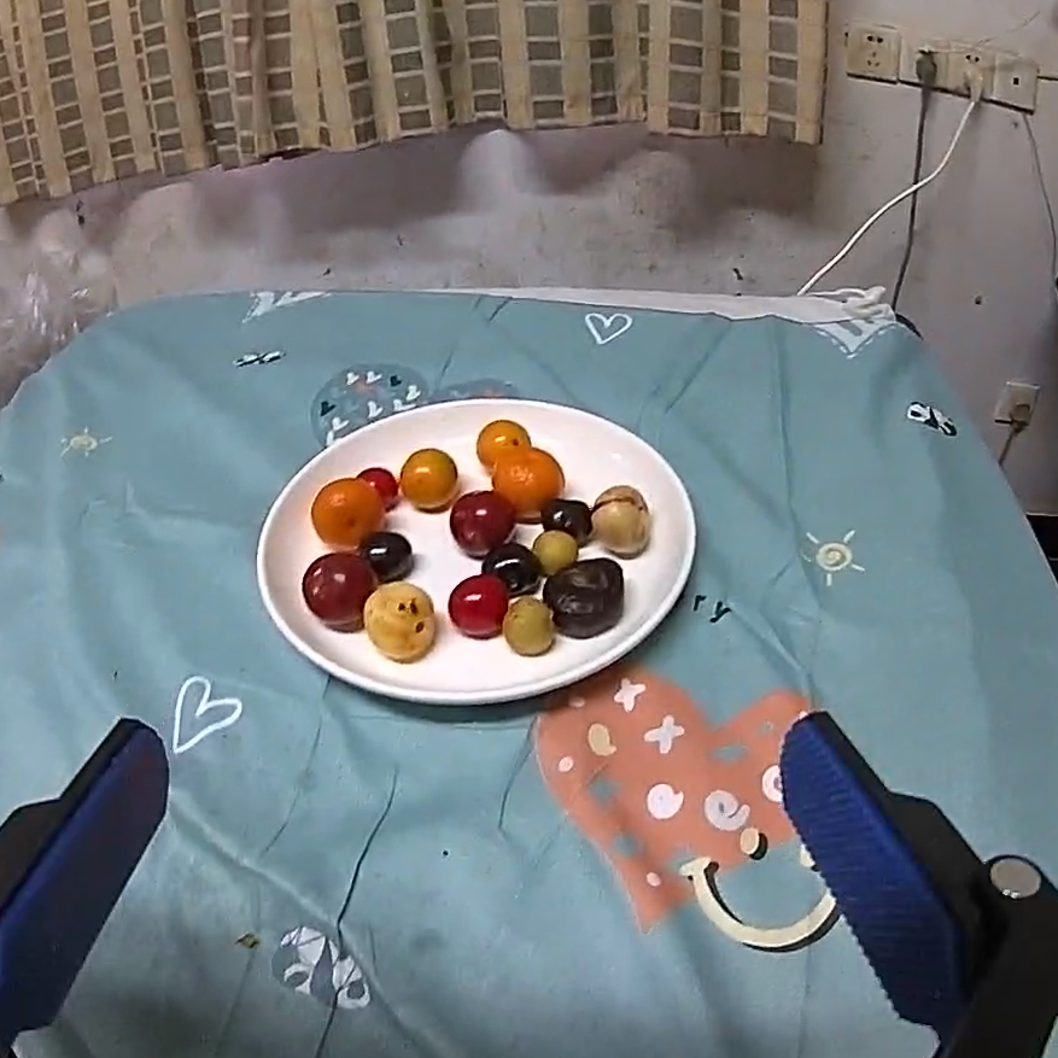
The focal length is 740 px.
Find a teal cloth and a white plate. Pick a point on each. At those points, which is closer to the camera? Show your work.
Teal cloth: at (370, 1029), depth: about 25.1 cm
White plate: at (465, 670), depth: about 38.8 cm
Comparison: 25.1 < 38.8
Closer: teal cloth
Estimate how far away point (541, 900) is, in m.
0.291
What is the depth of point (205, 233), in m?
1.223
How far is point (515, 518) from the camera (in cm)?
46.4
